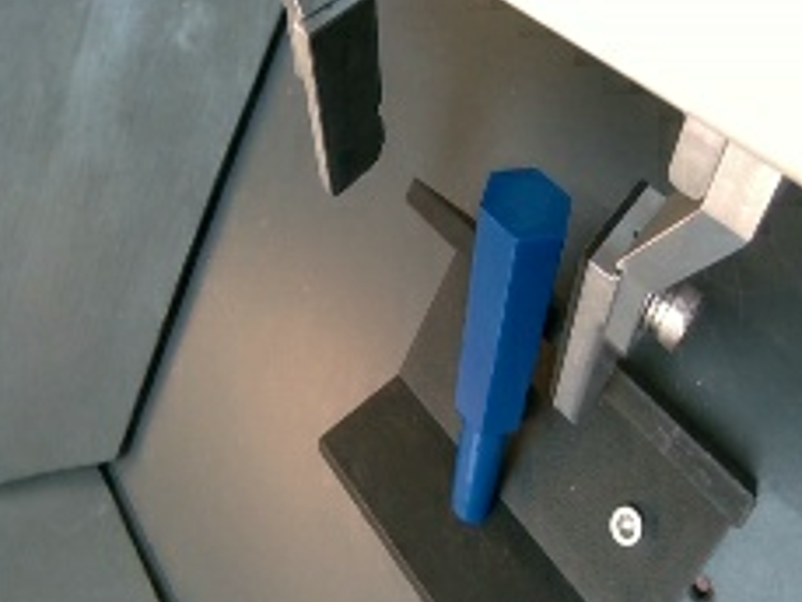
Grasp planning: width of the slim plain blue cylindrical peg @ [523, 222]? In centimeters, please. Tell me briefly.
Just about 2.0 cm.
